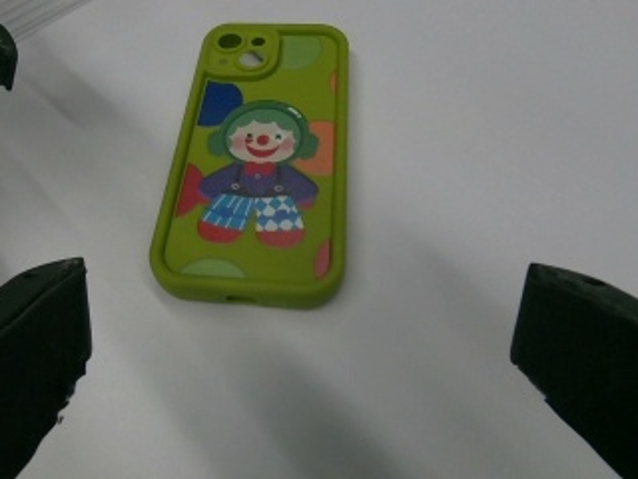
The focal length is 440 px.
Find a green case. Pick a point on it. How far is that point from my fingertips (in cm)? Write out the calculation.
Where the fingertips would meet: pixel (292, 264), depth: about 11.2 cm
Green case: pixel (250, 232), depth: about 17.1 cm
Forward = object depth - fingertip depth = 17.1 - 11.2 = 5.9 cm
Right of the fingertips: about -1.2 cm
Down from the fingertips: about -0.9 cm
Total distance = sqrt(forward^2 + right^2 + down^2) = sqrt(5.9^2 + (-1.2)^2 + (-0.9)^2) = 6.1 cm
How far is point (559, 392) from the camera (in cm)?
7.9
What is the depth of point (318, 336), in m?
0.161
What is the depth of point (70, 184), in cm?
20.6
